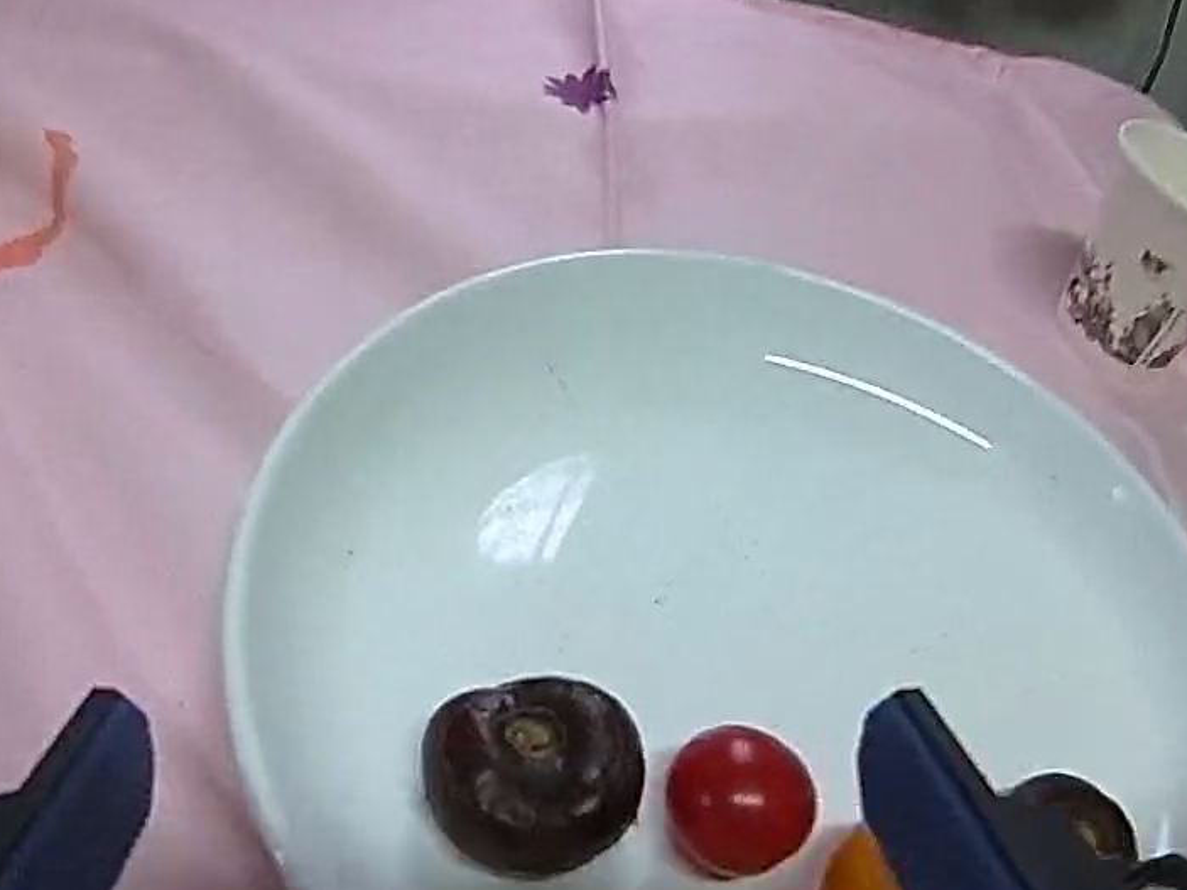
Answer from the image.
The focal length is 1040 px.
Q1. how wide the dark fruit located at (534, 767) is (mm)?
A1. That'd be about 41 millimeters.

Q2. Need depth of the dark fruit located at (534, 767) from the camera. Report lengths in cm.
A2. Somewhere near 18.3 centimeters.

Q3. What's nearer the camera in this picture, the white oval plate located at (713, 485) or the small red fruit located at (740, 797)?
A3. It's the small red fruit.

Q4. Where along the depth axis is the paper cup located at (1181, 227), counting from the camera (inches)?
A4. Its depth is about 11.6 inches.

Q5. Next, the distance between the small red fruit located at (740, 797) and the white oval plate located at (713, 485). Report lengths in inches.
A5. About 4.1 inches apart.

